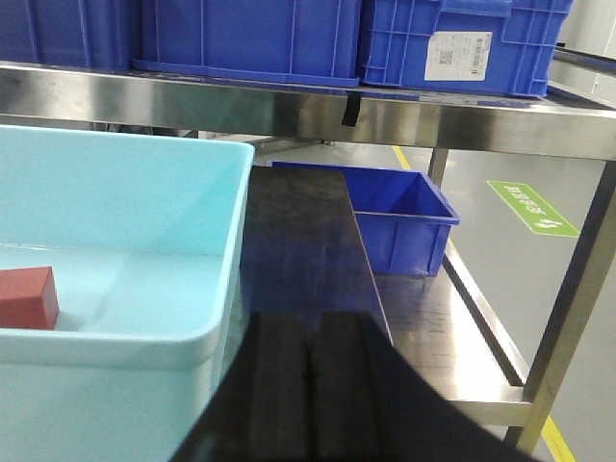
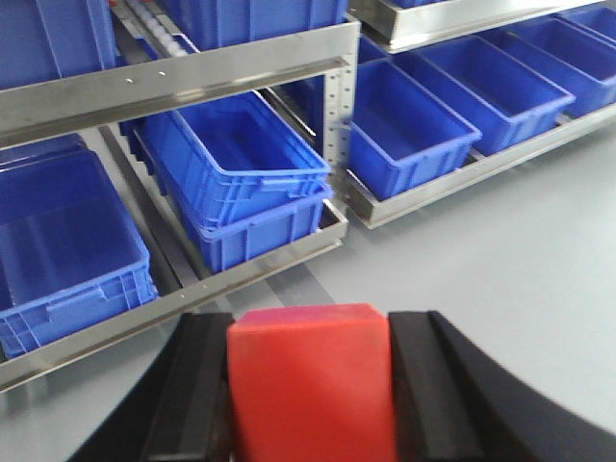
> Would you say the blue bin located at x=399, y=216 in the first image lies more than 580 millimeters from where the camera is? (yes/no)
yes
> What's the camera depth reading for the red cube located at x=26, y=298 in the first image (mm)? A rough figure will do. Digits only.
279
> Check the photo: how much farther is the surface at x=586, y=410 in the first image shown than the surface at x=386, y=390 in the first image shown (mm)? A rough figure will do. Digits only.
1300
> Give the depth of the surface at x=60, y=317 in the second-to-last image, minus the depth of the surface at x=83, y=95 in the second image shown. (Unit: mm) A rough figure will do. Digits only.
-467
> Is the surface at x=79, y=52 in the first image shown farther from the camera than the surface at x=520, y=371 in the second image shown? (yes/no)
no
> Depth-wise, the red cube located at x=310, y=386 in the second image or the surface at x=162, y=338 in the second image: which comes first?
red cube located at x=310, y=386 in the second image
